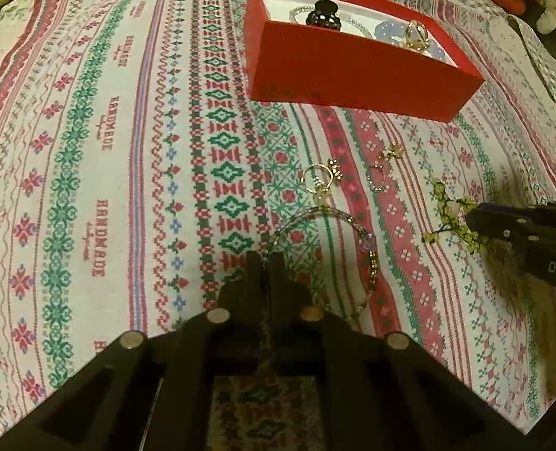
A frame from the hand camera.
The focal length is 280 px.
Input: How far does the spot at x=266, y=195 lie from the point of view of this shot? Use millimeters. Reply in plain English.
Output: Close to 138mm.
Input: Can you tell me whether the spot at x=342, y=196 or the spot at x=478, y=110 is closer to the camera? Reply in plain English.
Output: The spot at x=342, y=196, I think.
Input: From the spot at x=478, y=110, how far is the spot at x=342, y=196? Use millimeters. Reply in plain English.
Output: About 211mm, straight-line.
